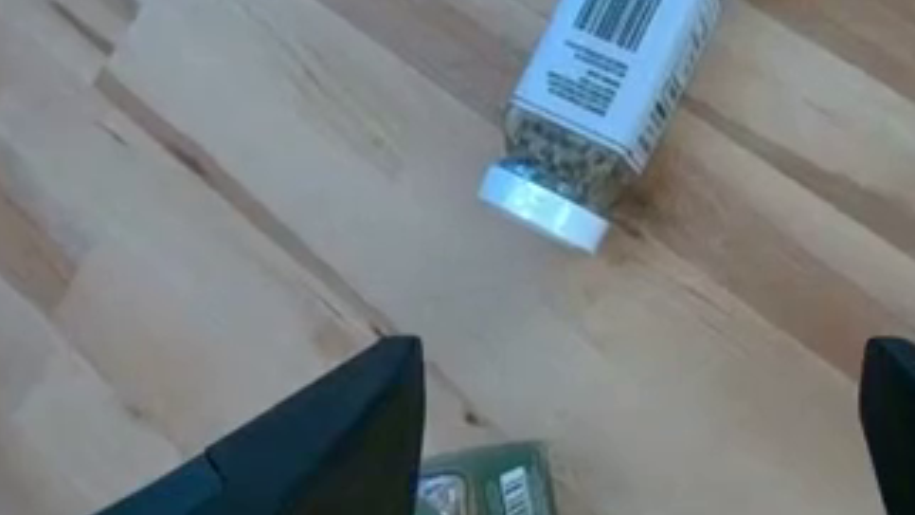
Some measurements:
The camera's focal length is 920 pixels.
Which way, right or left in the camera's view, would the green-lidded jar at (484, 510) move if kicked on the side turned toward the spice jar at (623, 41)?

left

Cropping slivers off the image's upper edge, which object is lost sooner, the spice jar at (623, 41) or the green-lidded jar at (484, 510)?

the spice jar

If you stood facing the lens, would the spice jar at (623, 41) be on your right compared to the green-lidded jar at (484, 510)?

no

